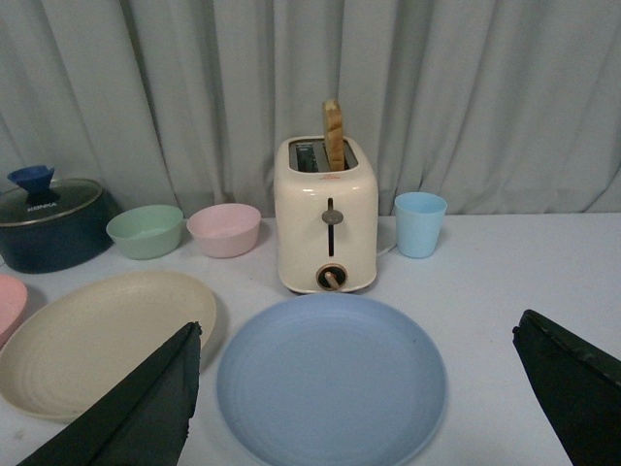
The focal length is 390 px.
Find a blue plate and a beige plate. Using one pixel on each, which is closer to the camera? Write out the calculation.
Blue plate: pixel (330, 380), depth ≈ 39.9 cm
Beige plate: pixel (98, 335), depth ≈ 46.4 cm
Depths: 39.9 < 46.4
Closer to the camera: blue plate
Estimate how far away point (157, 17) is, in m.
0.54
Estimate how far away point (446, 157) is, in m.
0.64
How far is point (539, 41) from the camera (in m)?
0.55
